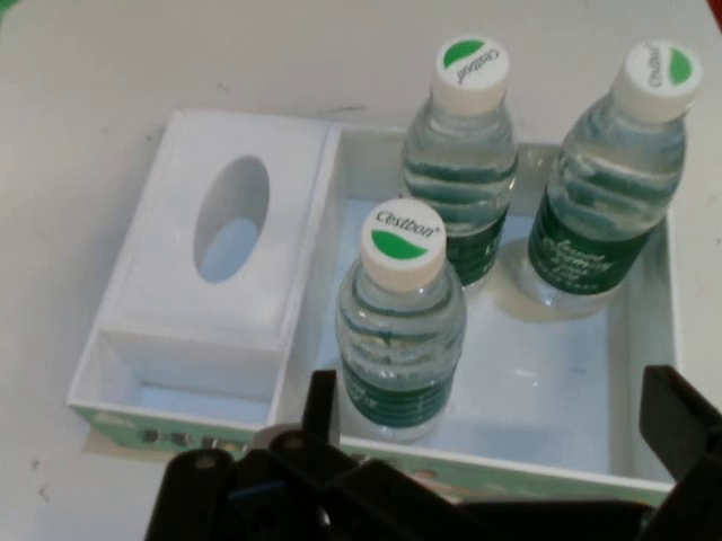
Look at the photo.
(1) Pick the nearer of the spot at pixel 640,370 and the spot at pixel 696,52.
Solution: The spot at pixel 640,370
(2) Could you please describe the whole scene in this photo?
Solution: A white organiser with a green patterned outer side sits on a pale surface, and three clear bottles with green labels and white caps stand in its larger compartment. On the left is a raised white section with an oval opening, with a small open compartment in front of it. Dark gripper parts are visible along the bottom edge.
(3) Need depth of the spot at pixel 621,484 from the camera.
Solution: 30.5 cm
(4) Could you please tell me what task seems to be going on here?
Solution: Handling bottles in an organiser
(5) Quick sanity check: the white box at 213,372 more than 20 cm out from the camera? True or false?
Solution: True
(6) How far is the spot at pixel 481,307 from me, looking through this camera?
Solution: 43.9 cm
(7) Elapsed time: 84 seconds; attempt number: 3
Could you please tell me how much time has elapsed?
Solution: 84 seconds
